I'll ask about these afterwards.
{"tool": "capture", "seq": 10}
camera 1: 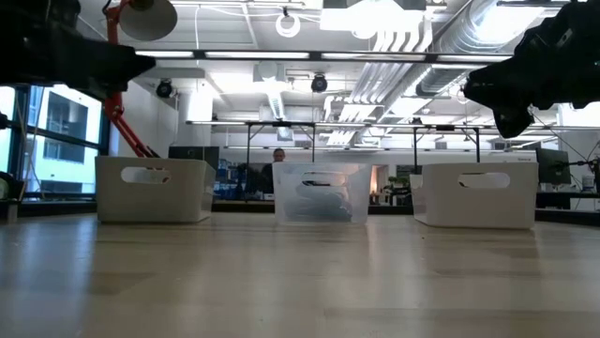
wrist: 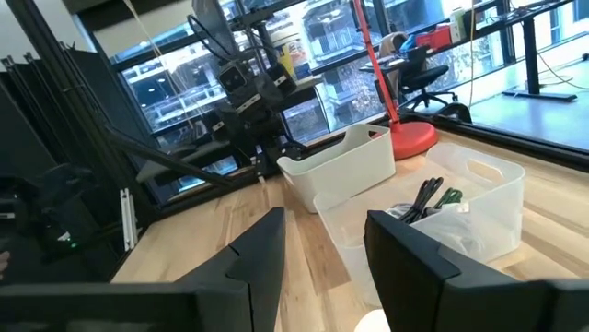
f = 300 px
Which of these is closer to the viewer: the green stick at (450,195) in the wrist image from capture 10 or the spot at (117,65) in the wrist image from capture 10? The green stick at (450,195) in the wrist image from capture 10 sits closer.
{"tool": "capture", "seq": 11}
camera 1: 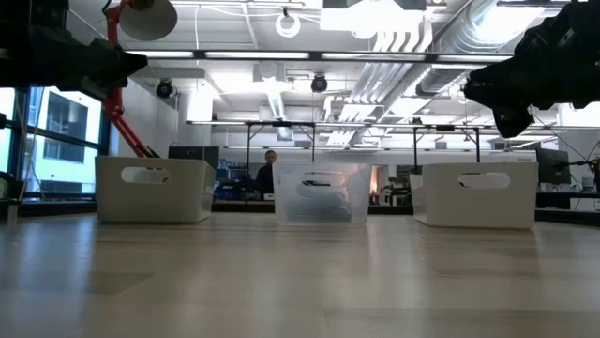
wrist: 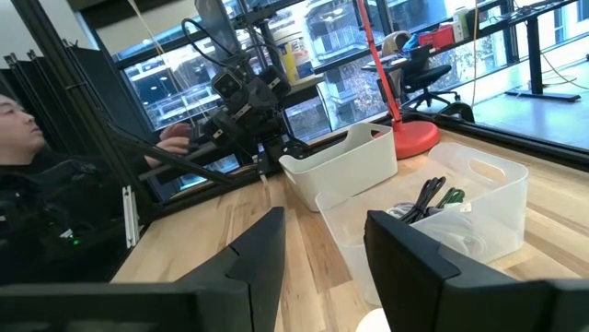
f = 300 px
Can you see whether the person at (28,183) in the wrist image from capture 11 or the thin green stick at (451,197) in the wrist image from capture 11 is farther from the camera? Looks like the person.
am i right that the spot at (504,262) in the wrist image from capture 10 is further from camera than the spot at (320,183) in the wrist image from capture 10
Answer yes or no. no
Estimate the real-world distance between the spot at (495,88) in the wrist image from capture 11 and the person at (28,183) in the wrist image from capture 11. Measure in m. The distance is about 4.08 meters.
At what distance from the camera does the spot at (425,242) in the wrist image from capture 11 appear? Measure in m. 0.08 meters or so.
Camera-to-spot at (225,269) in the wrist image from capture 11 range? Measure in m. The spot at (225,269) in the wrist image from capture 11 sits about 0.06 meters away.
